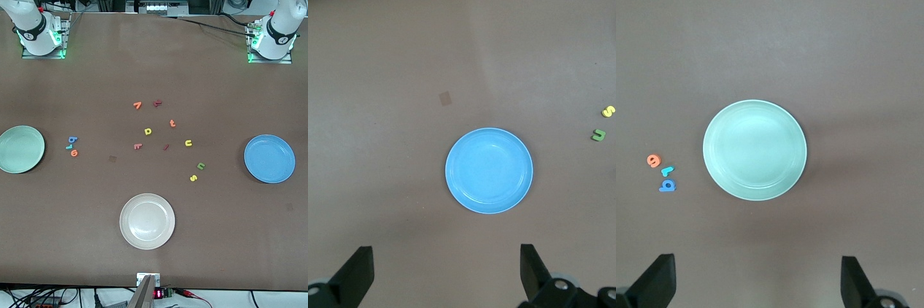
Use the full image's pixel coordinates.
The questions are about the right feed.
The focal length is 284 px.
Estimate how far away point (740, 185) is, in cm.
57.5
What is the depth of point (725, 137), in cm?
55.3
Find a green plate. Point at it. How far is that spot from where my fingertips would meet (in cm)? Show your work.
Where the fingertips would meet: pixel (761, 263), depth ≈ 16.4 cm
Green plate: pixel (754, 150), depth ≈ 55.9 cm
Ahead = object depth − fingertip depth = 55.9 − 16.4 = 39.5 cm
Right of the fingertips ≈ -3.8 cm
Down from the fingertips ≈ -7.9 cm
Straight-line distance = √(ahead² + right² + down²) = √(39.5² + (-3.8)² + (-7.9)²) = 40.5 cm
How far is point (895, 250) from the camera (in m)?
0.605
